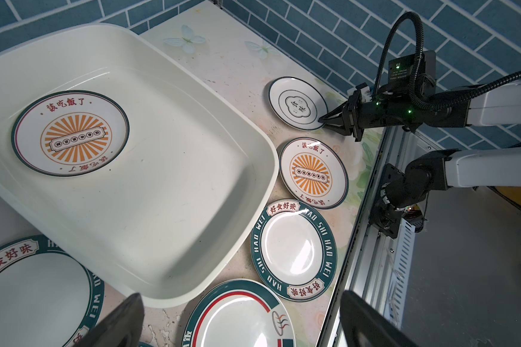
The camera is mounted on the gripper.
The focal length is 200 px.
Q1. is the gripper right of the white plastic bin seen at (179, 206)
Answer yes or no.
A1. yes

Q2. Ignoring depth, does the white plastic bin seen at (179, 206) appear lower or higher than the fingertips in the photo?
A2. Higher.

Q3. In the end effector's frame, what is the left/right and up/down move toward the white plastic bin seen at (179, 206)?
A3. Left by 110 mm and down by 114 mm.

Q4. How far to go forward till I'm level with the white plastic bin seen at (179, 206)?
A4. Roughly 257 mm.

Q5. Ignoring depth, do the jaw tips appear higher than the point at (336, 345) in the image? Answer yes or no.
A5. Yes.

